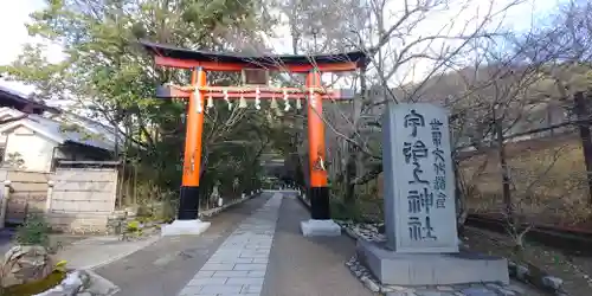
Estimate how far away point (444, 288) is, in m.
5.104
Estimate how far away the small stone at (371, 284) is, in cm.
528.9
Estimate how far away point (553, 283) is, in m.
5.062
